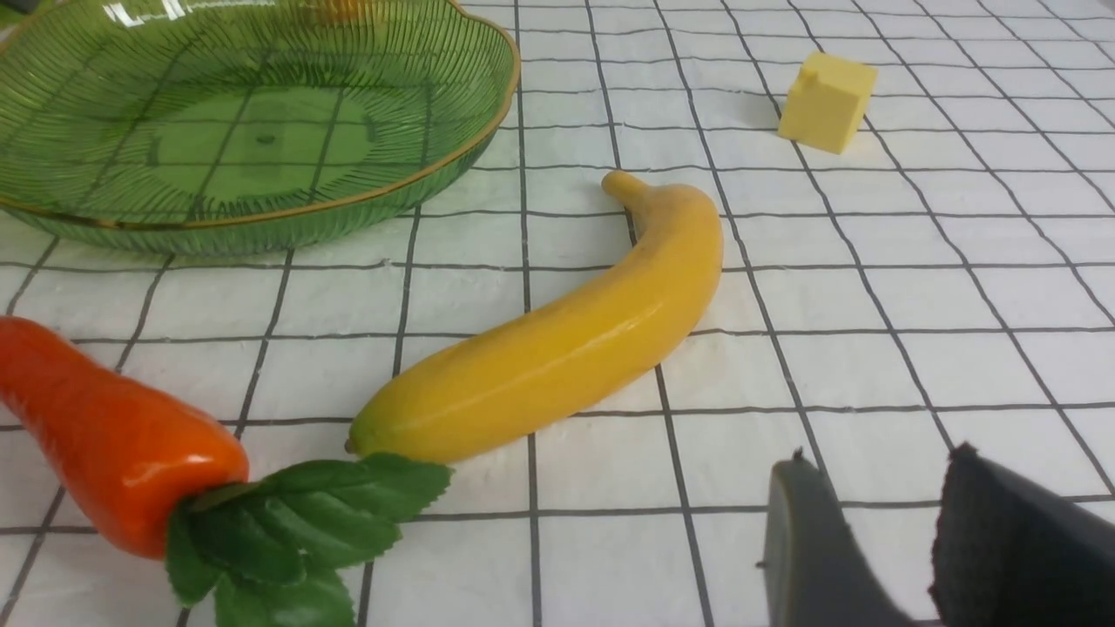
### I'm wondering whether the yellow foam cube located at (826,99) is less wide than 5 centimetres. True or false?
true

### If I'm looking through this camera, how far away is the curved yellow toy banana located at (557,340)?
Roughly 25.4 centimetres.

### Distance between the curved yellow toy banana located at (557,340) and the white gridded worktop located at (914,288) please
17.3 centimetres or so.

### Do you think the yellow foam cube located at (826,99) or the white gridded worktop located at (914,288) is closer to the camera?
Should be the white gridded worktop.

